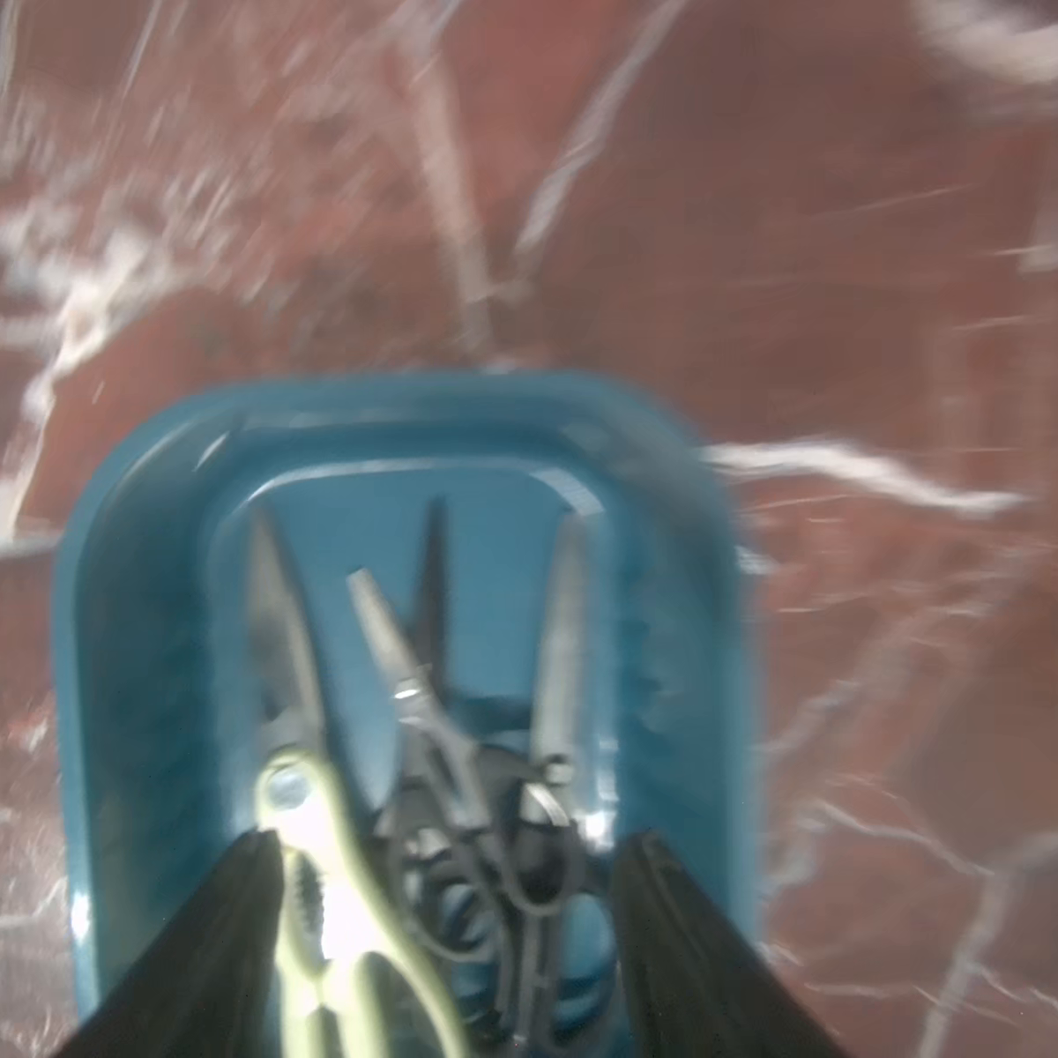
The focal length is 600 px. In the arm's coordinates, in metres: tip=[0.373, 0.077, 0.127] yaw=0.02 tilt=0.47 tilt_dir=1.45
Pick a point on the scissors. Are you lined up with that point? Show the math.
Scissors: at (338, 923)
Where the gripper would land: (424, 682)
Gap right in the image ≈ -0.027 m
Gap up in the image ≈ -0.073 m
Image right, in the arm's axes = (cos(yaw), sin(yaw)) = (cos(0.02), sin(0.02)) = (1.000, 0.020)
Image up, in the arm's axes = (-sin(yaw), cos(yaw)) = (-0.020, 1.000)
Move = gap right × image right + gap up × image up = -0.027 × (1.000, 0.020) + (-0.073) × (-0.020, 1.000) = (-0.026, -0.074) m
Goal = tip + move = (0.373, 0.077) + (-0.026, -0.074) = (0.347, 0.003) m
Distance to move = √((-0.026)² + (-0.074)²) = 0.078 m
Lined up (within 0.02 m)? 0.078 ≥ 0.02, so no
